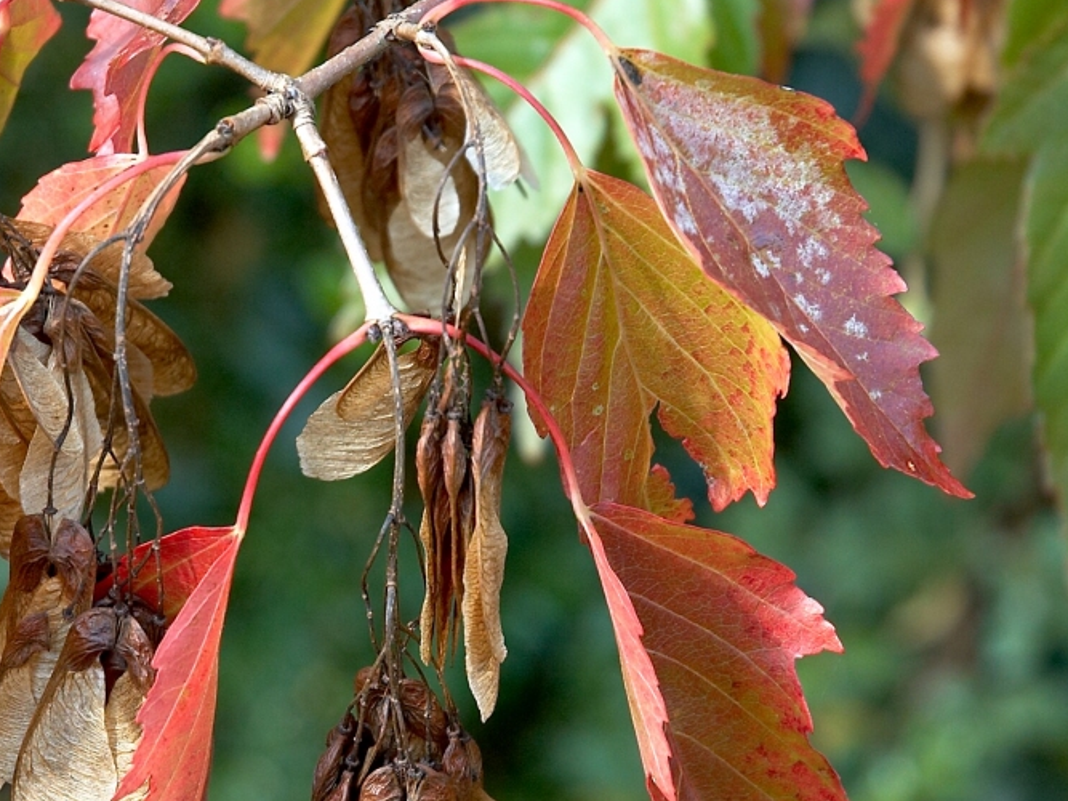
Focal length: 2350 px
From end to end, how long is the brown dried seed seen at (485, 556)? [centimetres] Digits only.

2.7

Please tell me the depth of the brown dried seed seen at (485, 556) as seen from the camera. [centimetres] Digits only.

19.3

